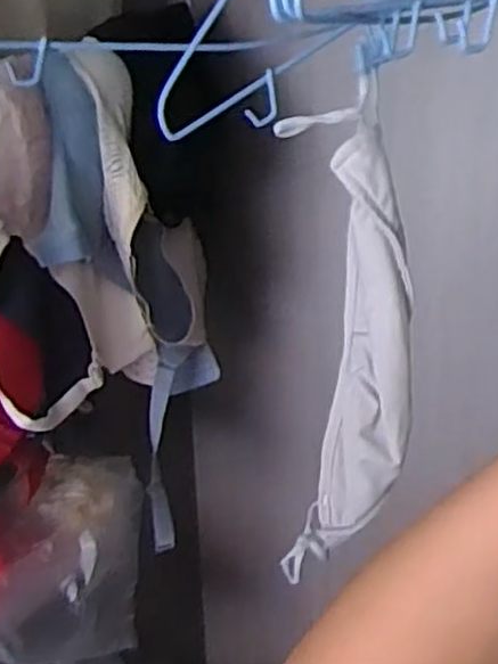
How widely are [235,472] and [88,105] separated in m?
0.586

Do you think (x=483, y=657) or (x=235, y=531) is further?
(x=235, y=531)

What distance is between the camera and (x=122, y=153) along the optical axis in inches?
25.54

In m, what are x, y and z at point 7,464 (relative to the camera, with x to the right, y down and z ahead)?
(-0.207, 0.113, 0.666)

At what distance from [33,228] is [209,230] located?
28.1 cm

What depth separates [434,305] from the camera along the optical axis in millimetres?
813

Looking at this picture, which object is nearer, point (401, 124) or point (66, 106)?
point (66, 106)

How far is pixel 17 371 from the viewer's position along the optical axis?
0.626 m

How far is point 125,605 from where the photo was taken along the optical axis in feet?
2.410

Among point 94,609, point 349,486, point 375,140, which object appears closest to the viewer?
point 375,140

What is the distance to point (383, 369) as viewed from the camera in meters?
0.415

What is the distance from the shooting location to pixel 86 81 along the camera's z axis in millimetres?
636

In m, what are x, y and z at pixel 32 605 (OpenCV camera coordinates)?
(-0.190, 0.240, 0.677)

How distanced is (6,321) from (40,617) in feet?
0.886

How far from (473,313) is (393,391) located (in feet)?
1.412

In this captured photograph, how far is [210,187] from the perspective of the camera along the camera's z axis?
2.749 feet

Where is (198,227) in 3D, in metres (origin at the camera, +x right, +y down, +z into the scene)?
(-0.055, -0.113, 0.861)

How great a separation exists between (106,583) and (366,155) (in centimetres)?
50.1

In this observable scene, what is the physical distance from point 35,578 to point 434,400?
442mm

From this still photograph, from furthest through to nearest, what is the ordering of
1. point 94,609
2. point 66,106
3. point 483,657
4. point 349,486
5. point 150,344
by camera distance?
point 150,344, point 94,609, point 66,106, point 349,486, point 483,657

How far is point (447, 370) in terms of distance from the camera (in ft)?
2.740

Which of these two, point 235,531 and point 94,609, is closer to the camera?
point 94,609

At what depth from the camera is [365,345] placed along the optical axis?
0.426m
